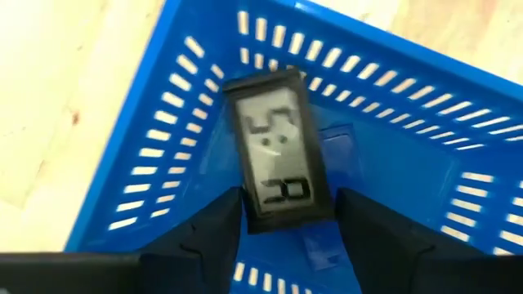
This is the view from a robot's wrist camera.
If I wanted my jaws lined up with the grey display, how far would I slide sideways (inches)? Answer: left: 0.2 inches
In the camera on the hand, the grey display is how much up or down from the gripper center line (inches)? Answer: up: 0.7 inches
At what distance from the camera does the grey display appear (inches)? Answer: approximately 4.1 inches
